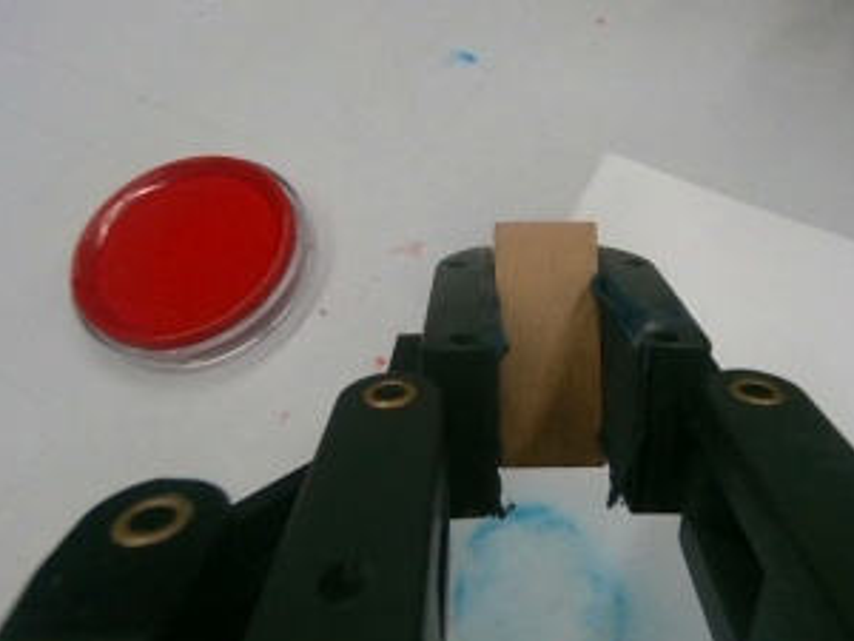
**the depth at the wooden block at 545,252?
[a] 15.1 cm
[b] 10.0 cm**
[b] 10.0 cm

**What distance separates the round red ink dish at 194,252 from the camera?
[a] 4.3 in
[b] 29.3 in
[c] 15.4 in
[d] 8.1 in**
[d] 8.1 in

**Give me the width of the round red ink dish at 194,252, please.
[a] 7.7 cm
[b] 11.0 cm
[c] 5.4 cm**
[a] 7.7 cm

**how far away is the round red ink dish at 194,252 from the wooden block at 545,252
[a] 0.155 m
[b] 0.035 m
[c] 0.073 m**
[a] 0.155 m

